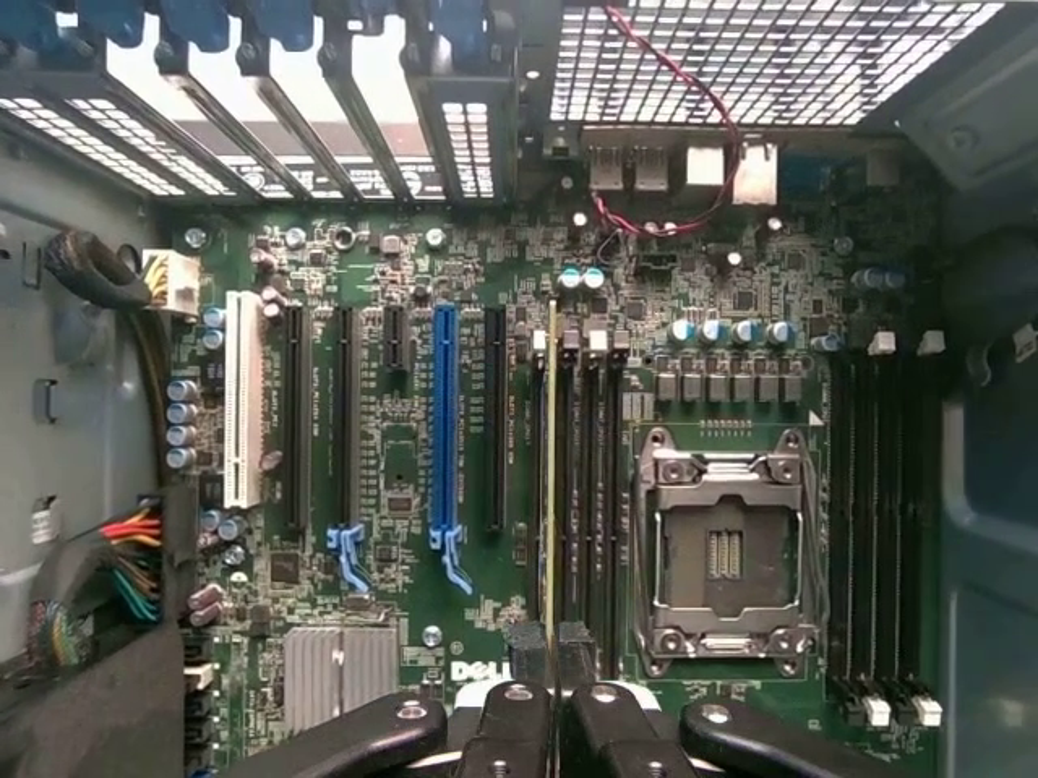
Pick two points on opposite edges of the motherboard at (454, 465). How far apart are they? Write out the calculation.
Physical span ~ 30.6 cm
Edge pixels: (169, 465), (910, 465)
Span in pixels = 910 - 169 = 741 px
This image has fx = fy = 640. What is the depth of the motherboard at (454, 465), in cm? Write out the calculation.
Depth = focal length * physical span / span in pixels = 640 * 30.6 / 741 = 26.4 cm
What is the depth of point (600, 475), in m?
0.264
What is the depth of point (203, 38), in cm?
15.3
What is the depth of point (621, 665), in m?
0.265
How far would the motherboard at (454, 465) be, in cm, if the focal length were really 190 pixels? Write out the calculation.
Depth = focal length * physical span / span in pixels = 190 * 30.6 / 741 = 7.8 cm
